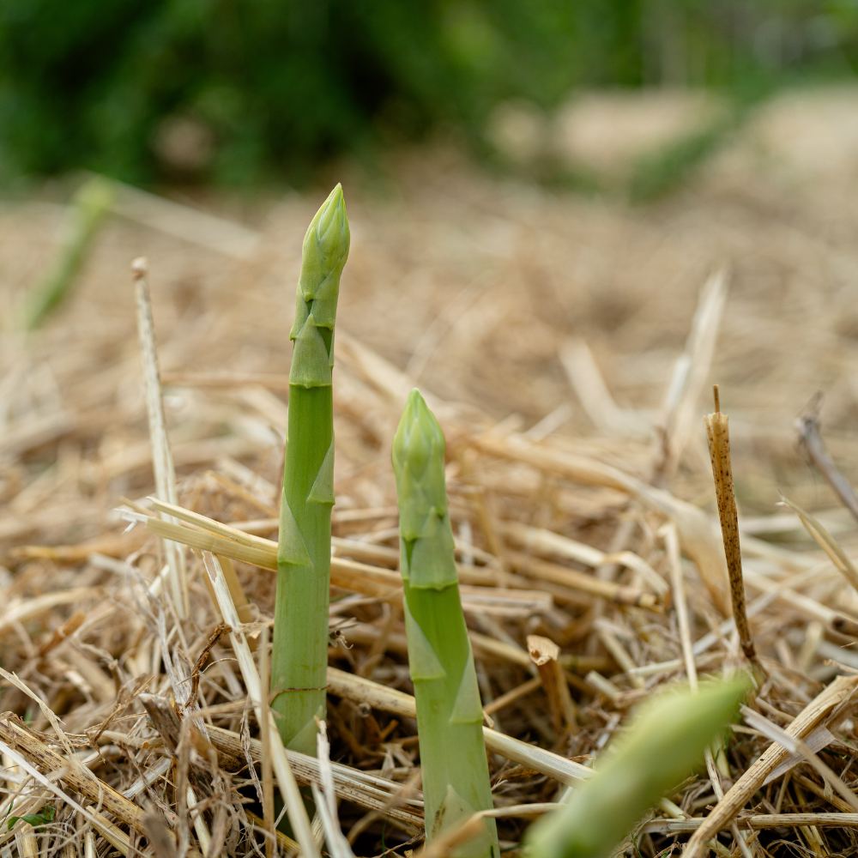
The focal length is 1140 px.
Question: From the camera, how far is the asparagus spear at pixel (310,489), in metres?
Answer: 0.255 metres

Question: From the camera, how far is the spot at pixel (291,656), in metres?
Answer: 0.261 metres

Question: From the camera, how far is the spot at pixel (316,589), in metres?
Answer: 0.259 metres

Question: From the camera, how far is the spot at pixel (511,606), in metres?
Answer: 0.340 metres

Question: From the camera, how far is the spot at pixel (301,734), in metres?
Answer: 0.268 metres

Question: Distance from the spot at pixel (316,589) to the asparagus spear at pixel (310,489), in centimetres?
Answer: 2.3 centimetres

